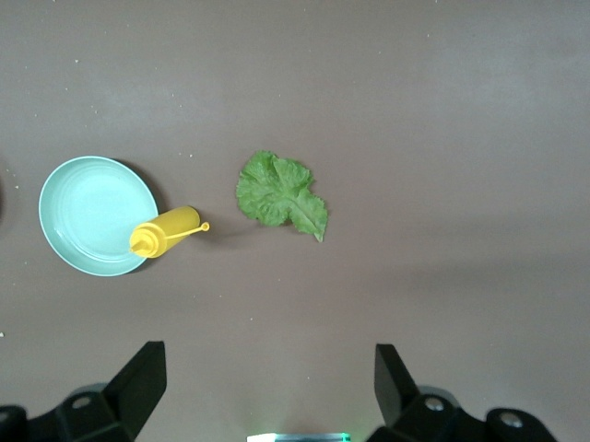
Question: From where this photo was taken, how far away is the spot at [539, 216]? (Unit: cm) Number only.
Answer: 56.0

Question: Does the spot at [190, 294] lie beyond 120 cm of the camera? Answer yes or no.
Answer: No

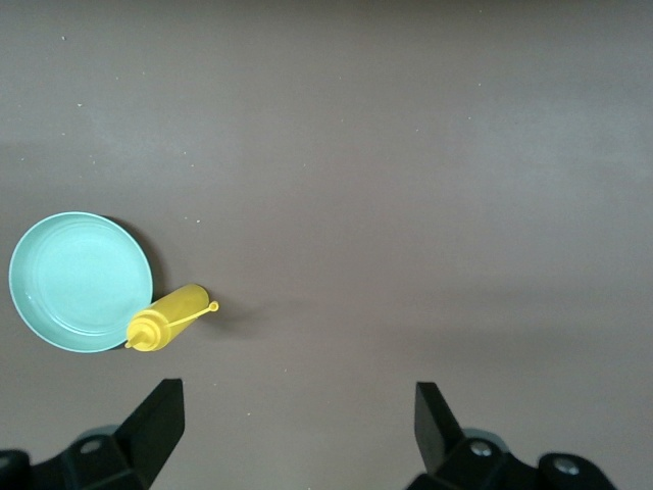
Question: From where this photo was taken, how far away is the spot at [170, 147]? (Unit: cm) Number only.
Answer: 54.1

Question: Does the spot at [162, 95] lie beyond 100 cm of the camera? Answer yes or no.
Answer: No

